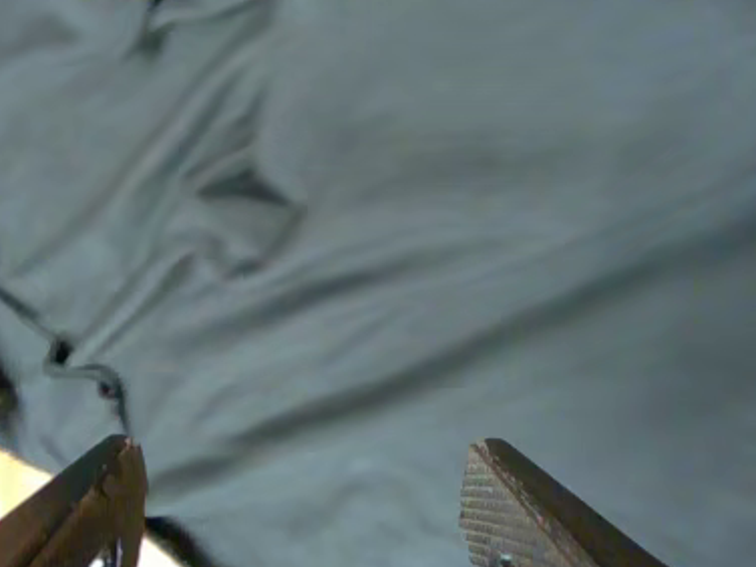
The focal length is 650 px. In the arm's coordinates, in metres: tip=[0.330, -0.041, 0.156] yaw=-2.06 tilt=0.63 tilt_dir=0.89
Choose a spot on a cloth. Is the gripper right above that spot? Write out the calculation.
Cloth: pixel (509, 175)
Where the gripper would land: (586, 214)
Gap right in the image ≈ -0.028 m
Gap up in the image ≈ 0.009 m
Image right, in the arm's axes = (cos(yaw), sin(yaw)) = (cos(-2.06), sin(-2.06)) = (-0.470, -0.883)
Image up, in the arm's axes = (-sin(yaw), cos(yaw)) = (0.883, -0.470)
Move = gap right × image right + gap up × image up = -0.028 × (-0.470, -0.883) + 0.009 × (0.883, -0.470) = (0.021, 0.020) m
Goal = tip + move = (0.330, -0.041) + (0.021, 0.020) = (0.351, -0.021) m
Length of the move = √(0.021² + 0.020²) = 0.029 m
Lined up (within 0.02 m)? 0.029 ≥ 0.02, so no
